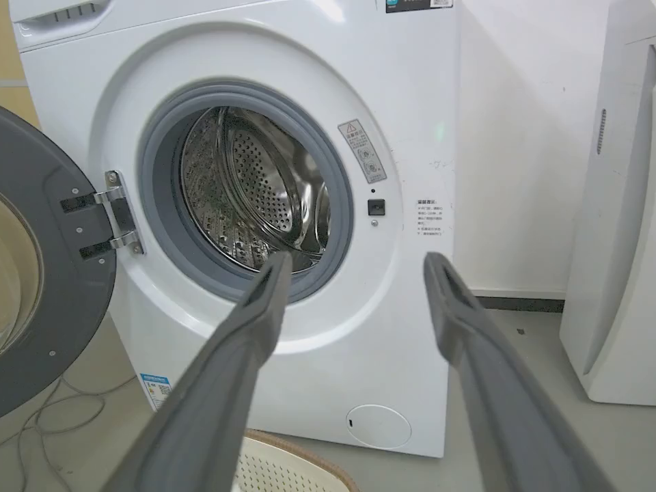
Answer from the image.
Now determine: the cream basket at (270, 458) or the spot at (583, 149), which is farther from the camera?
The spot at (583, 149)
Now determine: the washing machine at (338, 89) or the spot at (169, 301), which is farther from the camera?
The spot at (169, 301)
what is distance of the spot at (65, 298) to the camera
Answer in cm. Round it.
52cm
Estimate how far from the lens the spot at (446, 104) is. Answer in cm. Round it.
35cm
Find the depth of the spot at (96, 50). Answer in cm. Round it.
46cm
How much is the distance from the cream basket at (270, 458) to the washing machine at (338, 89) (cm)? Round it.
54cm
